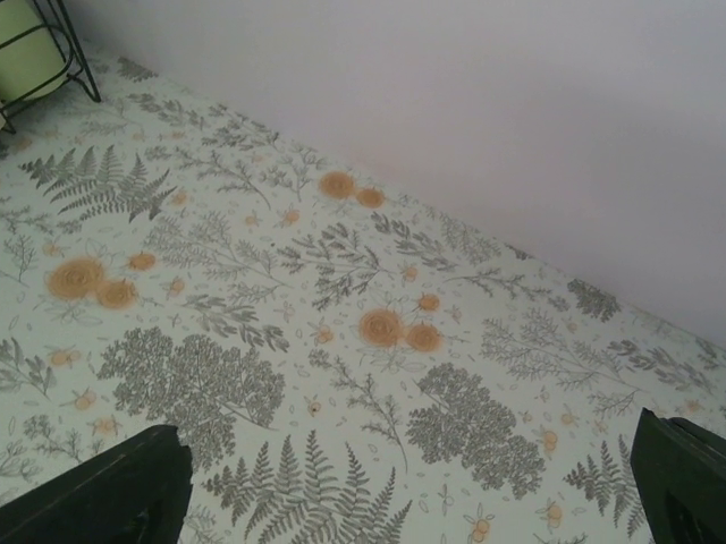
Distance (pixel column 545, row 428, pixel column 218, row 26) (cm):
50.7
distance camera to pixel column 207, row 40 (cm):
54.1
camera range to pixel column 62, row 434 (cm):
39.3
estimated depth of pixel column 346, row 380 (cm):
42.6
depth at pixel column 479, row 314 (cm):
46.9
